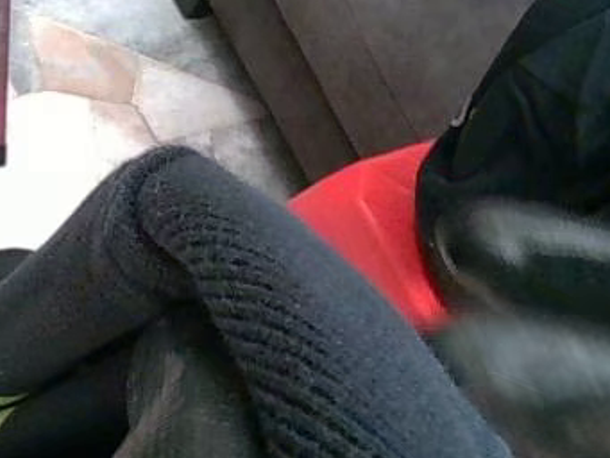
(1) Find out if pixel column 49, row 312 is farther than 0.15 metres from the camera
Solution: No
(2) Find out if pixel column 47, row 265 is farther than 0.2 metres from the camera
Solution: No
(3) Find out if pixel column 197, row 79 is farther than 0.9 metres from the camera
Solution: Yes
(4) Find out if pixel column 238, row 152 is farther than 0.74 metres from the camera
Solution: Yes
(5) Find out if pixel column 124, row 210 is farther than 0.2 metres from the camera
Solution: No
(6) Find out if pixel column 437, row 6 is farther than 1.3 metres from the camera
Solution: No
